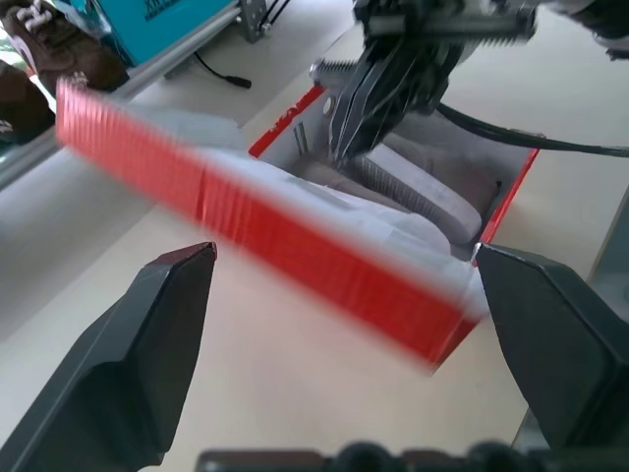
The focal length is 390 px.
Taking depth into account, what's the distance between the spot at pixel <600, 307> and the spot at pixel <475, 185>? 26.9 centimetres
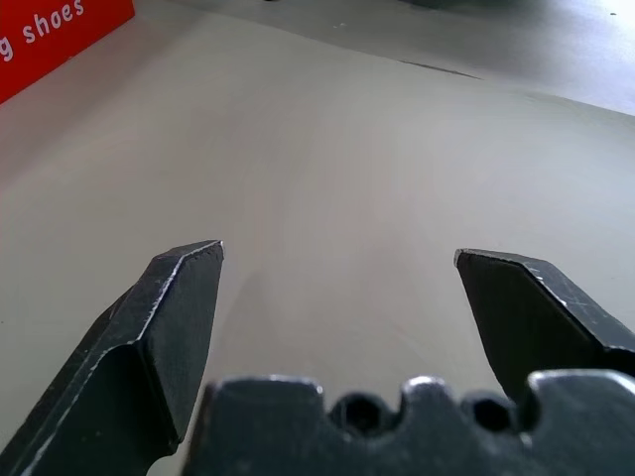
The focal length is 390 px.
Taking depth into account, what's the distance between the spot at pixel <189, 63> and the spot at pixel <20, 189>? 11.0 centimetres
